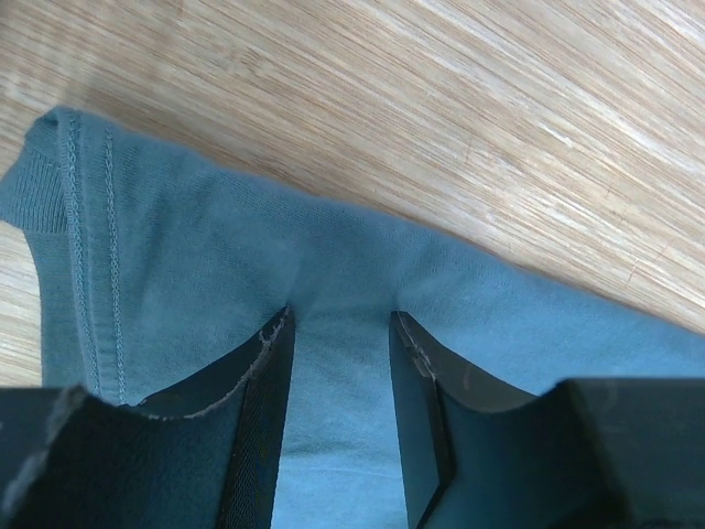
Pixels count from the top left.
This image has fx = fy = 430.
**Question:** Does the camera see point (228,511) at a greater distance than point (155,237)? Yes or no?
**Answer:** no

**Question:** Tell me how far into the scene point (496,247) sits, measured from the camera. Round it. Write numbers in words.
**Answer:** fifteen centimetres

**Question:** Tell me how far into the scene point (377,344) sits, measured from the camera. Round it. Write numbers in words.
**Answer:** sixteen centimetres

